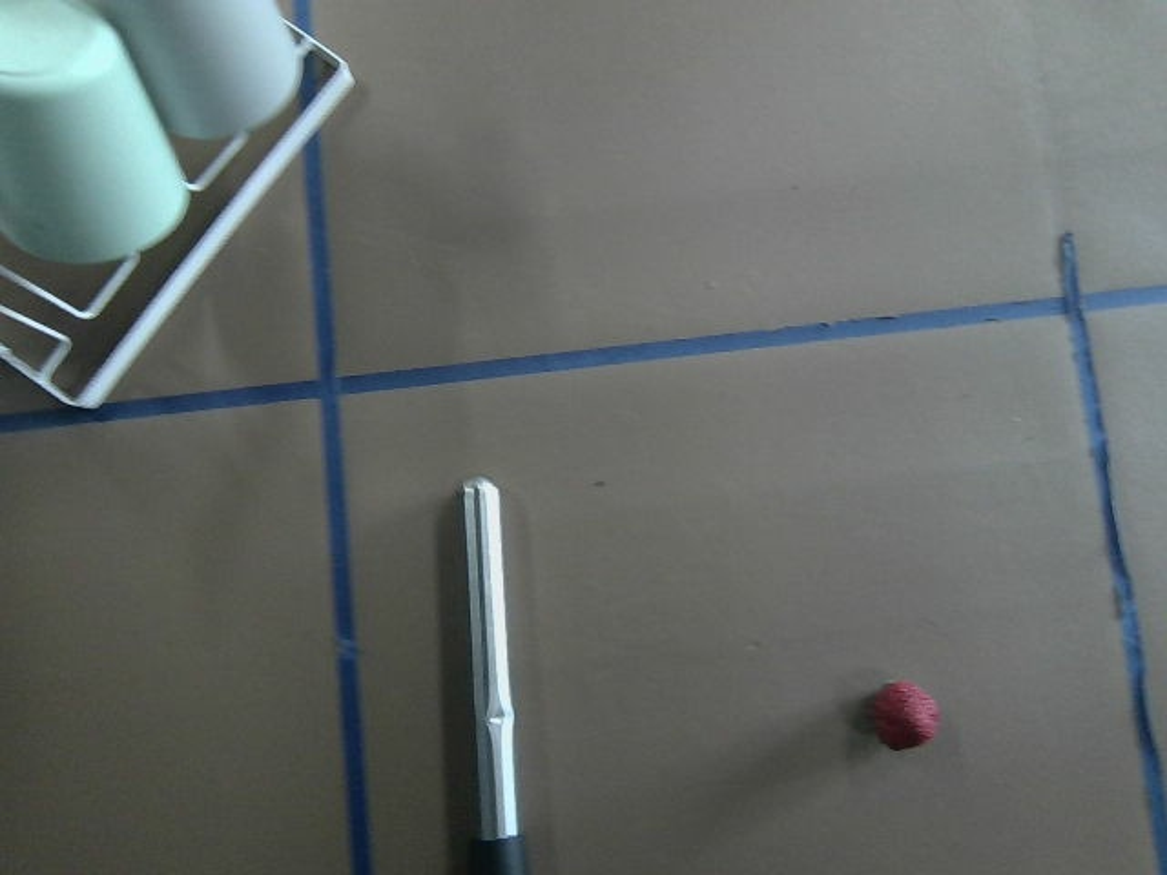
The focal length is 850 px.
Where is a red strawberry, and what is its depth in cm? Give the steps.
Pixel: (905, 713)
Edge pixels: (874, 725), (936, 703)
Size in pixels = √((936 - 874)² + (725 - 703)²) = 66 px
Actual size ≈ 3.1 cm
Distance = focal length × actual size / size in pixels = 850 × 3.1 / 66 = 39.9 cm
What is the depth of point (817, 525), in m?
0.438
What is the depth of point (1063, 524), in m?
0.440
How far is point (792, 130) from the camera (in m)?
0.462
